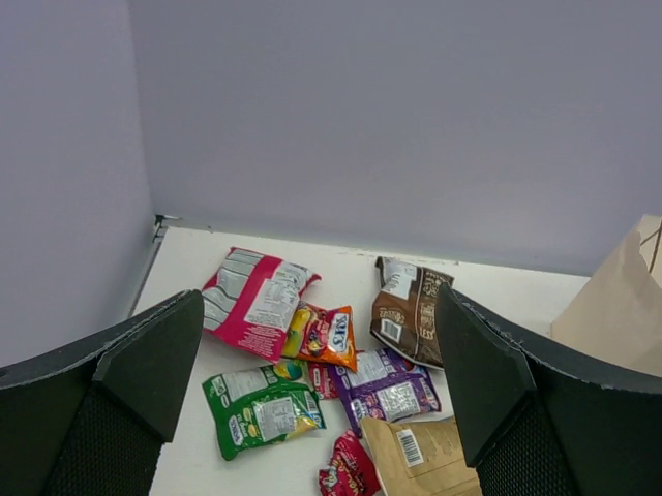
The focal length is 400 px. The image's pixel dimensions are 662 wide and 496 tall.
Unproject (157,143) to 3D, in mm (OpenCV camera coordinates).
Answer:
(-346, -208, 769)

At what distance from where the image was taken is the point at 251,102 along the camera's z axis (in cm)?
72.2

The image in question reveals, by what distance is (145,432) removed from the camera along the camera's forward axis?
0.10 meters

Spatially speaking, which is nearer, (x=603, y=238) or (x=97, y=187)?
(x=97, y=187)

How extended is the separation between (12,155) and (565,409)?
517 mm

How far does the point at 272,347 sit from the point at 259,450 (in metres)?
0.14

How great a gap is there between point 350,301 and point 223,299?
25.3cm

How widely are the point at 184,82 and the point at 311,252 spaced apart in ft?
1.35

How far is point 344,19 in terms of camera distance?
2.079ft

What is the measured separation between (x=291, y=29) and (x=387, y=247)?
0.51 m

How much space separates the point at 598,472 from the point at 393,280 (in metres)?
0.73

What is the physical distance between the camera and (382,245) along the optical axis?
966 mm

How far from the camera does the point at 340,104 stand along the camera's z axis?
729mm

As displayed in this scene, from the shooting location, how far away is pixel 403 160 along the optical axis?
81.1 centimetres

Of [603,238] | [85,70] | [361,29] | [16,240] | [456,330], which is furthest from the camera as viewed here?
[603,238]

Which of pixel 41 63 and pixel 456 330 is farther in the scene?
pixel 41 63

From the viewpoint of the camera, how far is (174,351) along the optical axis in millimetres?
121

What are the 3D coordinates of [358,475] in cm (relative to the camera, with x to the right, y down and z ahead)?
(2.9, 31.6, 56.3)

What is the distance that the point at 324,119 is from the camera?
0.75 meters

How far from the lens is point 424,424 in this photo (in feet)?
1.87

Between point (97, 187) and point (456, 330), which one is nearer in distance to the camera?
point (456, 330)

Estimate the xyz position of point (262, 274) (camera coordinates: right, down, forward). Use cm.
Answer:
(-13.5, 4.1, 72.3)

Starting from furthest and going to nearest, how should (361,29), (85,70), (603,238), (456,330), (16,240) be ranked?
(603,238)
(361,29)
(85,70)
(16,240)
(456,330)
